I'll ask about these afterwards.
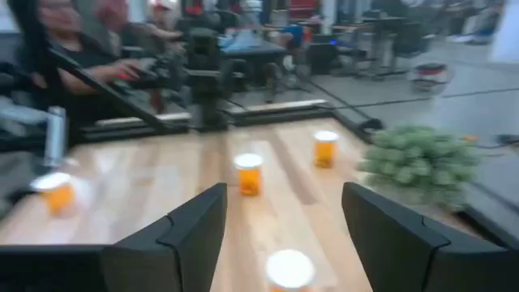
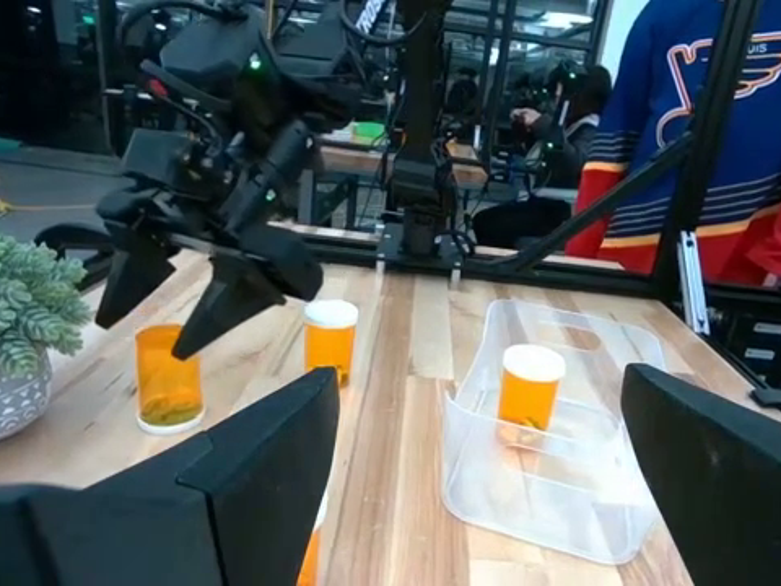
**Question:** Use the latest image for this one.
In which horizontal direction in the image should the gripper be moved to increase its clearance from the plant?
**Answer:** right

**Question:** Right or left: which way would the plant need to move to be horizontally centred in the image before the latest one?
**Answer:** left

